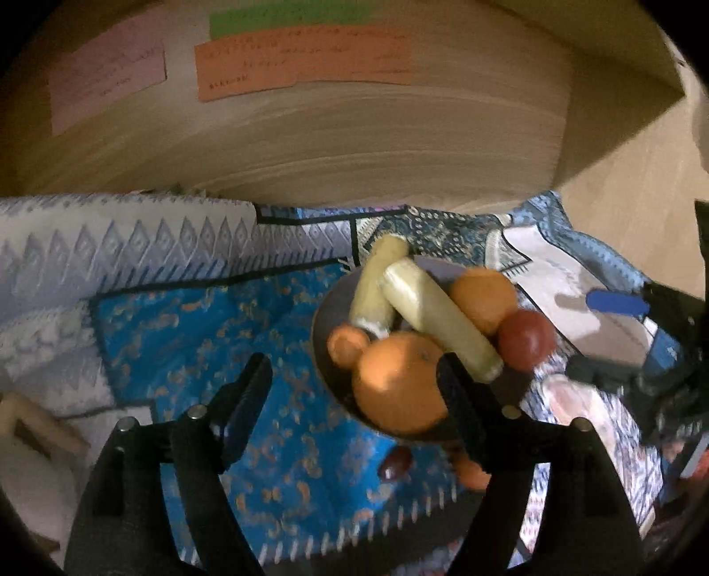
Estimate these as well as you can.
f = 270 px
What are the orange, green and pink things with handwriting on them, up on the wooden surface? Paper notes
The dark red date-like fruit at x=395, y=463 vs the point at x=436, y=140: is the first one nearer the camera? Yes
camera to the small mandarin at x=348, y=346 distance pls 18.6 cm
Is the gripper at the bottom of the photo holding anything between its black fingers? No, its black fingers are open and don't appear to be holding anything.
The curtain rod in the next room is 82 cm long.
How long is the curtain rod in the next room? The curtain rod in the next room is 82 cm long.
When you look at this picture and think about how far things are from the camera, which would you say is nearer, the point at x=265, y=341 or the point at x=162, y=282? The point at x=162, y=282
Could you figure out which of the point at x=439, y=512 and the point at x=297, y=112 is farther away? The point at x=297, y=112
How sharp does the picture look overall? The picture looks rather soft and grainy, with fine details smeared.
